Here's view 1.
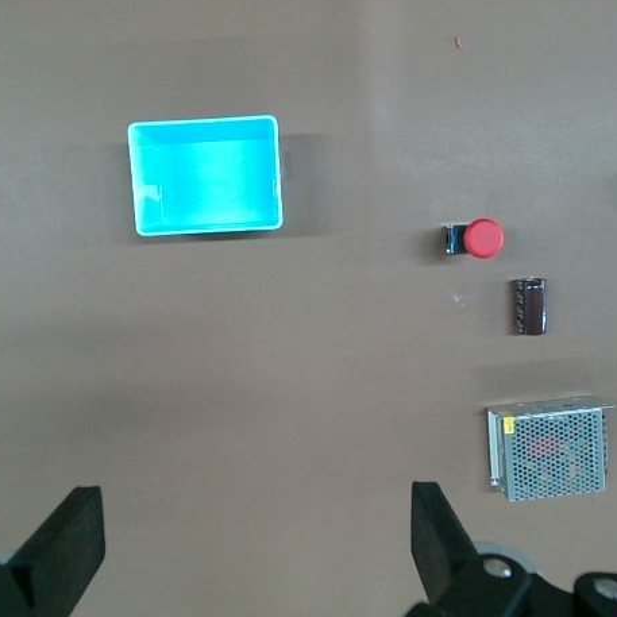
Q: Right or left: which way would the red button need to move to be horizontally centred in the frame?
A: left
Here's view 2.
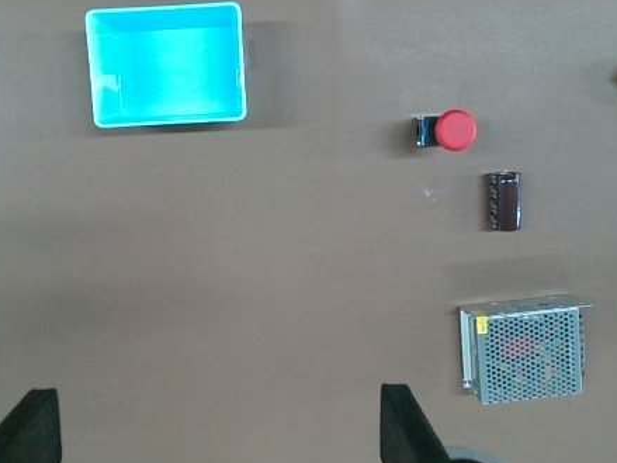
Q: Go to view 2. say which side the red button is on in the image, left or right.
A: right
